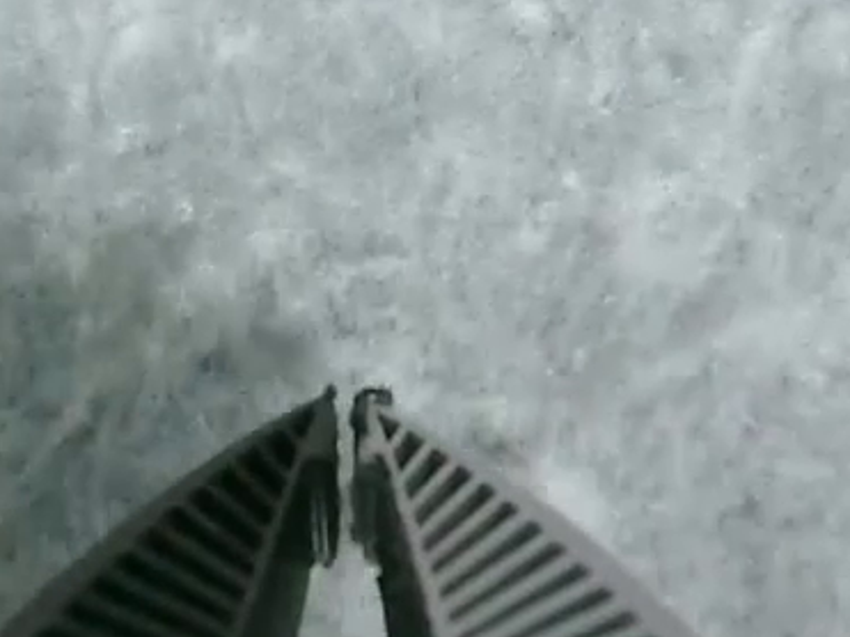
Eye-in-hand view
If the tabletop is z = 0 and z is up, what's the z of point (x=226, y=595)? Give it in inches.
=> 1.4 inches
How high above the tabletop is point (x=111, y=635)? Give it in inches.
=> 1.6 inches
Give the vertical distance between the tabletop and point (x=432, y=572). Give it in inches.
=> 1.6 inches
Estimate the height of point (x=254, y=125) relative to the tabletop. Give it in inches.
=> 0.0 inches
